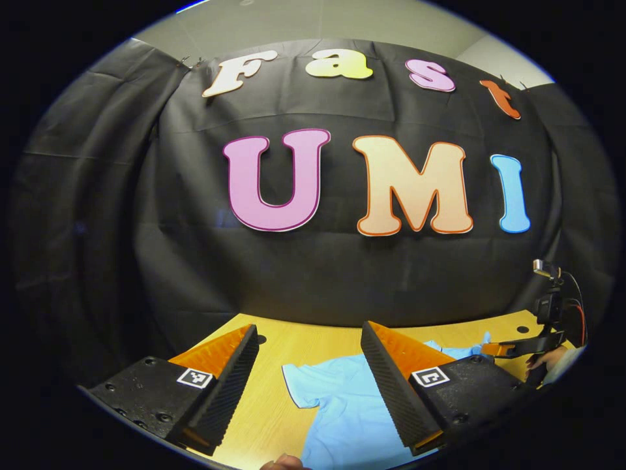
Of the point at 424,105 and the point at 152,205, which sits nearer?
the point at 424,105

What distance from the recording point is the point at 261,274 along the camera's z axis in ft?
1.831

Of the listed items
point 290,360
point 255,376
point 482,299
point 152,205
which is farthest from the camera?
point 152,205

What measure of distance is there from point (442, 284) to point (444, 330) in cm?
16.2

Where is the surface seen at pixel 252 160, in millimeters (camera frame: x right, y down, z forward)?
(-169, -238, 535)

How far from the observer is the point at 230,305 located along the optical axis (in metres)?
0.594

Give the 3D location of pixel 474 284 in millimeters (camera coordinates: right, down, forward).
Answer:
(481, 166, 467)

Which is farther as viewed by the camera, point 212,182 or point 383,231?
point 212,182

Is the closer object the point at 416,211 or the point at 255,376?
the point at 255,376

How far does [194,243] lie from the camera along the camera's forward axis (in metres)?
0.582

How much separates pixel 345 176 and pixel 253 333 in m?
0.467

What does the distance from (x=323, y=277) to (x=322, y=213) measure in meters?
0.187

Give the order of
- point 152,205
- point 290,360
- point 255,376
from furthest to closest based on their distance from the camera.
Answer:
point 152,205 > point 290,360 > point 255,376

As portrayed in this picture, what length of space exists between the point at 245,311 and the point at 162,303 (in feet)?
1.148

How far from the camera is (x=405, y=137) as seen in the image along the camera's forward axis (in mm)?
487

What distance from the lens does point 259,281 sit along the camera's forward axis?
56.2 centimetres

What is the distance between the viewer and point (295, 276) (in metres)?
0.544

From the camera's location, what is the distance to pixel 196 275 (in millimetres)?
582

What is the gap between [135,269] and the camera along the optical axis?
1.947 feet

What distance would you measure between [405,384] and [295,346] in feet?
1.525

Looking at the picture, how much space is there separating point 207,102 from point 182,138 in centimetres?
20.0

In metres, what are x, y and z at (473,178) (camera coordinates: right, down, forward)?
(0.463, -0.187, 0.448)

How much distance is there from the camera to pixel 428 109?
0.476m
